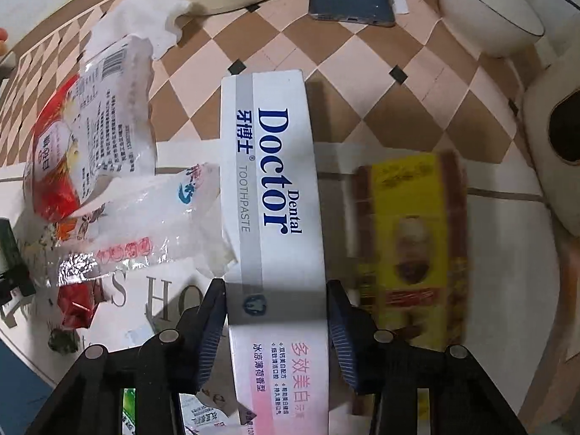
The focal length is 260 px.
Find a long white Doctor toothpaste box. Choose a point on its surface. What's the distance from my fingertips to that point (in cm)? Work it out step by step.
Where the fingertips would meet: at (279, 287), depth ≈ 12.9 cm
Long white Doctor toothpaste box: at (276, 284), depth ≈ 11.1 cm
Ahead = object depth - fingertip depth = 11.1 - 12.9 = -1.8 cm
Right of the fingertips ≈ -0.1 cm
Down from the fingertips ≈ -0.7 cm
Straight-line distance = √(ahead² + right² + down²) = √((-1.8)² + (-0.1)² + (-0.7)²) = 1.9 cm
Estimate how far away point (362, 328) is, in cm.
8.5
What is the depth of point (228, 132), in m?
0.12
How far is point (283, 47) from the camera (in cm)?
15.5
